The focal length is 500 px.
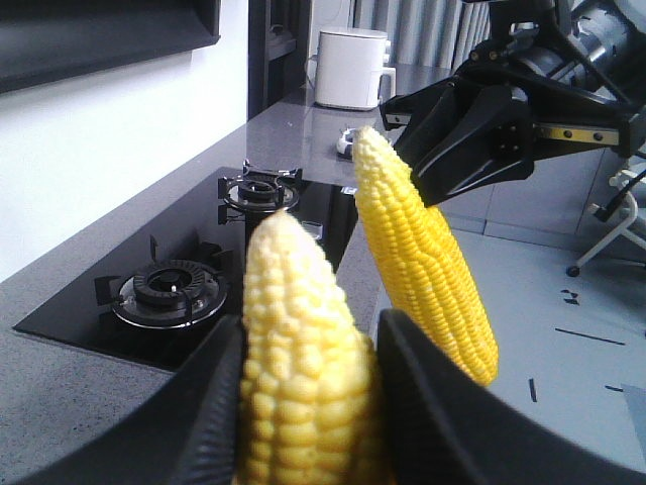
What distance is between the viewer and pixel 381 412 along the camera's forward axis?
0.245 feet

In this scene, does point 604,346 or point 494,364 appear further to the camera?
point 604,346

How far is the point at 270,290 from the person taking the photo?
3.97 inches

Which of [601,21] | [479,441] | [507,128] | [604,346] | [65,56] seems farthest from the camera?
[604,346]

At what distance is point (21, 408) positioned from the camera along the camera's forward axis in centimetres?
58.7

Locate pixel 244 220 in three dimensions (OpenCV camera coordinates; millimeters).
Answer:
(-133, 0, 1048)

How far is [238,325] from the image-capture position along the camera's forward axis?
10.2 centimetres

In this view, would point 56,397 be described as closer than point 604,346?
Yes

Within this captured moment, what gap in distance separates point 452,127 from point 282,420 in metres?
0.267

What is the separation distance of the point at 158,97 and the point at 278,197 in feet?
1.207

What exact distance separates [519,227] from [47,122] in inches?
105.60

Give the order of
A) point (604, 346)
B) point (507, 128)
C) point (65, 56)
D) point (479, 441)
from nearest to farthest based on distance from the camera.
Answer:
point (479, 441) < point (507, 128) < point (65, 56) < point (604, 346)

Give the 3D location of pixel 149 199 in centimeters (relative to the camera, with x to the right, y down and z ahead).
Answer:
(-34.8, -4.7, 110.3)

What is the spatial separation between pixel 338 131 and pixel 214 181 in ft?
2.002

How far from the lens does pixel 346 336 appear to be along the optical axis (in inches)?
3.86

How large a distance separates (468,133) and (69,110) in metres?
0.793

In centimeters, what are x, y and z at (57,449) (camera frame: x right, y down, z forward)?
(-26.9, 24.5, 54.0)

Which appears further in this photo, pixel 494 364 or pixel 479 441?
pixel 494 364

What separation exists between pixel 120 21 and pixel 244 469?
0.972m

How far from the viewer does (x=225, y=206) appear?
110.0 centimetres

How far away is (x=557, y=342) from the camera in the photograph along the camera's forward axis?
214.1cm

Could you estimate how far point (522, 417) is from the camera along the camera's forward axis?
0.070 meters

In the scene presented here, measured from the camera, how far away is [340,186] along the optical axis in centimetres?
125.0
